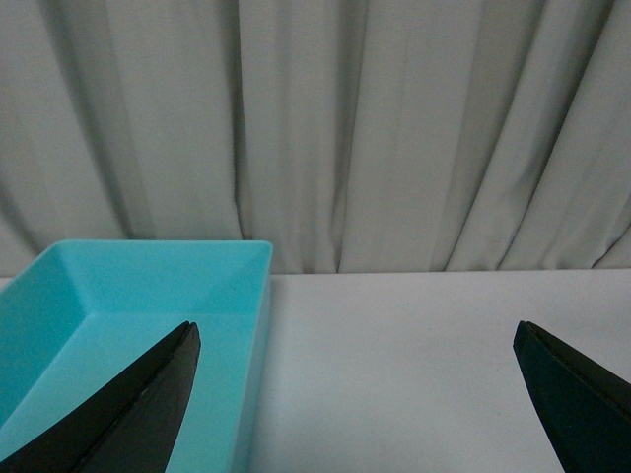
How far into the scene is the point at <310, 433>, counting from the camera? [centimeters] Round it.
Roughly 34 cm.
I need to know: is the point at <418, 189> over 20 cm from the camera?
Yes.
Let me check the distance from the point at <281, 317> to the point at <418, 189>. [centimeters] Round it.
22 cm or so.
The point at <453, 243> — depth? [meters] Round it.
0.52 m, roughly.
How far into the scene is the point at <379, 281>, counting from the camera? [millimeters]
The depth is 527 mm.
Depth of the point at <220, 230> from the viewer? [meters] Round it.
The point at <220, 230> sits about 0.48 m away.
